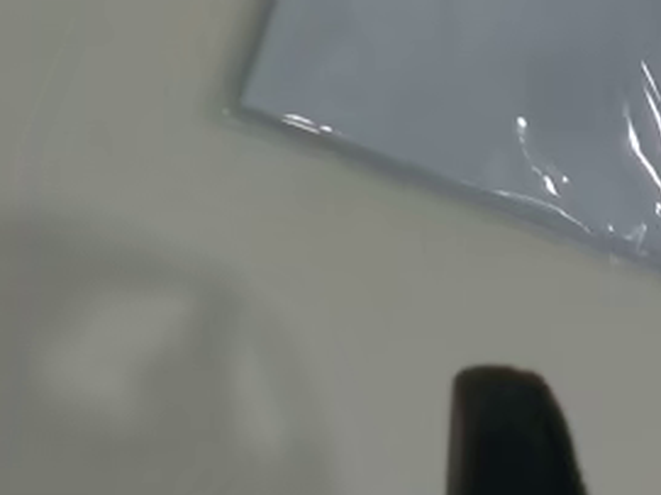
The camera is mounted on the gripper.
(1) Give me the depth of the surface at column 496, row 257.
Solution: About 429mm
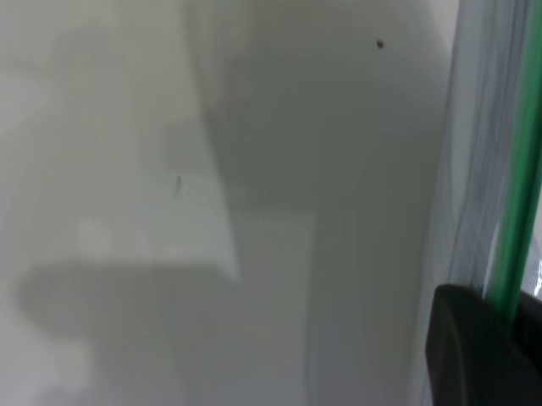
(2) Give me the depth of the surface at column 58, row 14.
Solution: About 263mm
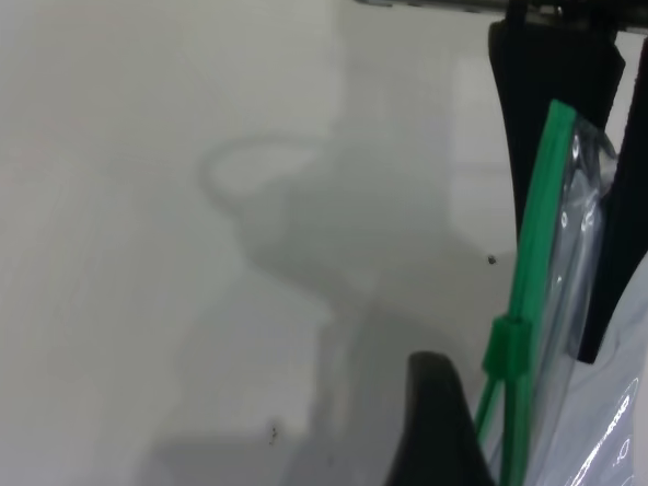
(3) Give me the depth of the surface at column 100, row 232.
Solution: About 345mm
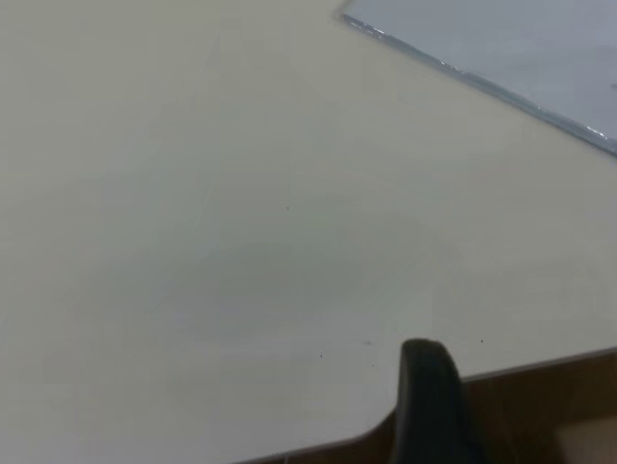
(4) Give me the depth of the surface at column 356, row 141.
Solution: About 552mm
